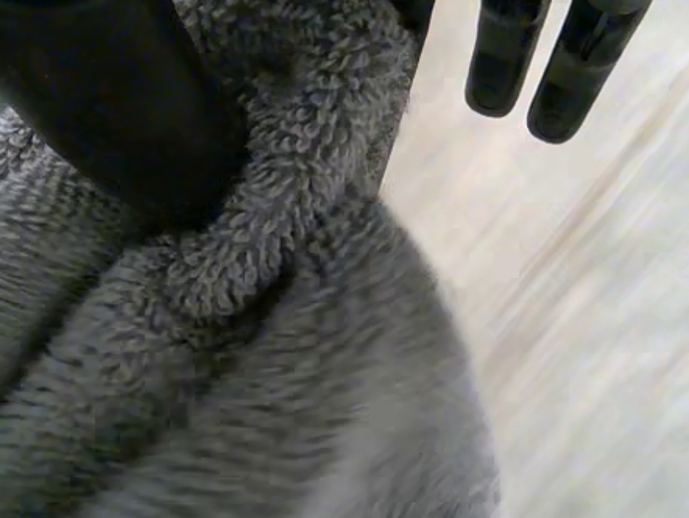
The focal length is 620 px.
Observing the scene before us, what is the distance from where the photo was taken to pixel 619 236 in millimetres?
635

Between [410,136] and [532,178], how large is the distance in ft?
0.55

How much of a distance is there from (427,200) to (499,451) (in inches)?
11.69

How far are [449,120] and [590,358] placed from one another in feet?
1.13

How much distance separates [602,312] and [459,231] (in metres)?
0.17

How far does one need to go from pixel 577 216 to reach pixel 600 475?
0.872 feet

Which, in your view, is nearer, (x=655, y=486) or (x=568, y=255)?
(x=655, y=486)

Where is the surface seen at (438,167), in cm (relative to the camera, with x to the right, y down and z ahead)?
(11.2, -10.9, 74.5)

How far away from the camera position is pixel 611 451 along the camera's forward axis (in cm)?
53.4

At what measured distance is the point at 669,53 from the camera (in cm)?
72.4

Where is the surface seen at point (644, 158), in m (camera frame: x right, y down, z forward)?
(0.318, -0.107, 0.668)

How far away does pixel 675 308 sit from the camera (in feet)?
1.91

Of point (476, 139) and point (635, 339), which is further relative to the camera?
point (476, 139)

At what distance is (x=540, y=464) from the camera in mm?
546

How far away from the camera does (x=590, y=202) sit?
662mm

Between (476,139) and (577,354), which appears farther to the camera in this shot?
(476,139)

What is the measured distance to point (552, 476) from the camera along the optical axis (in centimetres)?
53.7

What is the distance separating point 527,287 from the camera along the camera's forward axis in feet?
2.08

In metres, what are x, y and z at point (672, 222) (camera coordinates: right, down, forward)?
(0.325, -0.036, 0.624)

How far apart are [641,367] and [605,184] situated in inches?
8.08

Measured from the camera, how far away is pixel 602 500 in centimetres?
51.7
